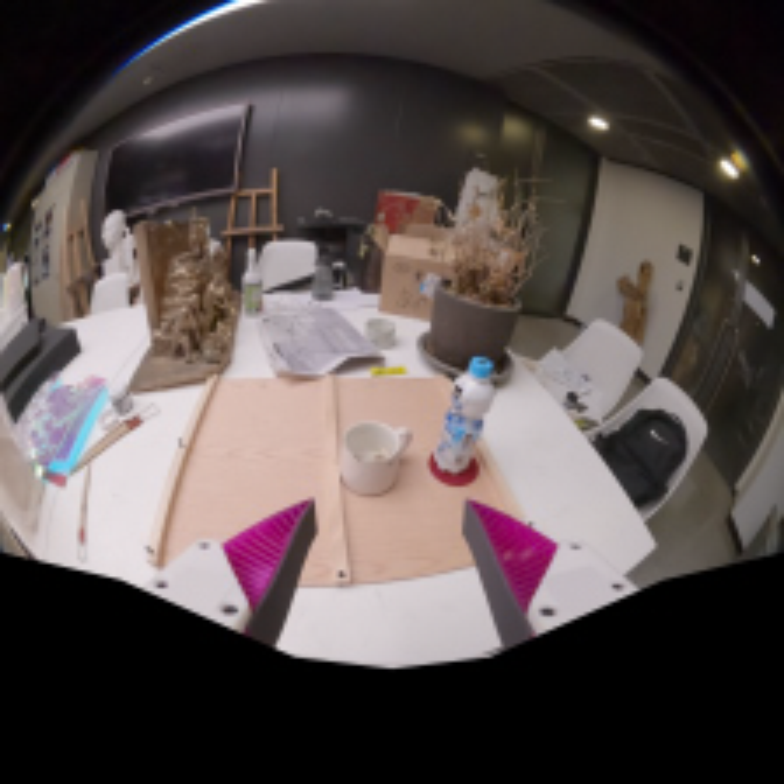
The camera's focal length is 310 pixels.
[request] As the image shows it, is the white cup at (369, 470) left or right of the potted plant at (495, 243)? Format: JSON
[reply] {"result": "left"}
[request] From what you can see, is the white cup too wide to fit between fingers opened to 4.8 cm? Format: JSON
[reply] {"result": true}
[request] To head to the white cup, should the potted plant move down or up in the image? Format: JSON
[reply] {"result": "down"}
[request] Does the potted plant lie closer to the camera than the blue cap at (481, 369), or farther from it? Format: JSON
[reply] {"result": "farther"}
